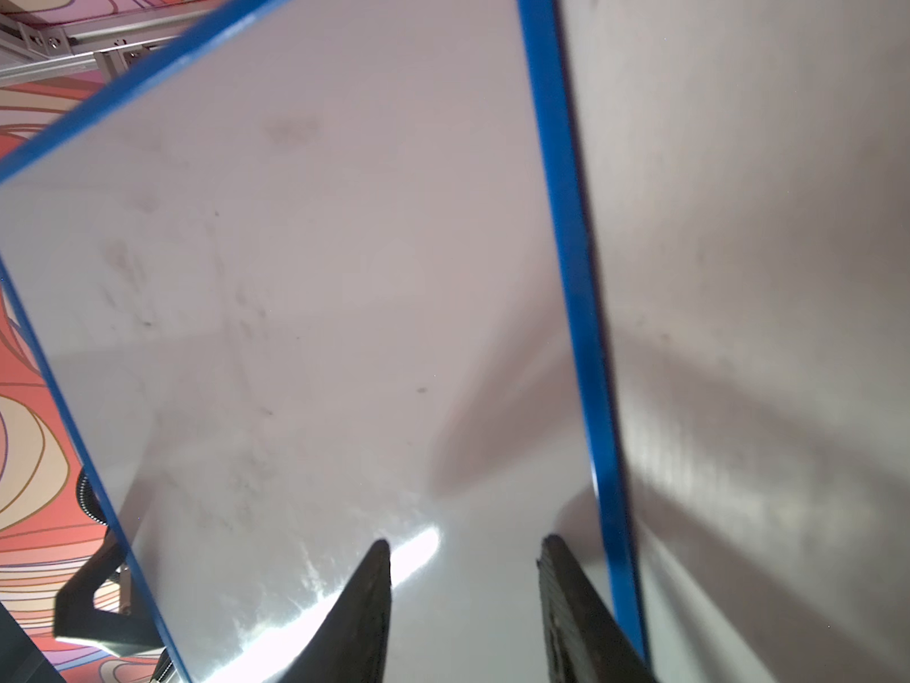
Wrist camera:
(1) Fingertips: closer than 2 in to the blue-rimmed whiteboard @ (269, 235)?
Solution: No.
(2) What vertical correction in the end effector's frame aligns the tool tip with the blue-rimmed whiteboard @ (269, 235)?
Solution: Up: 2.6 in.
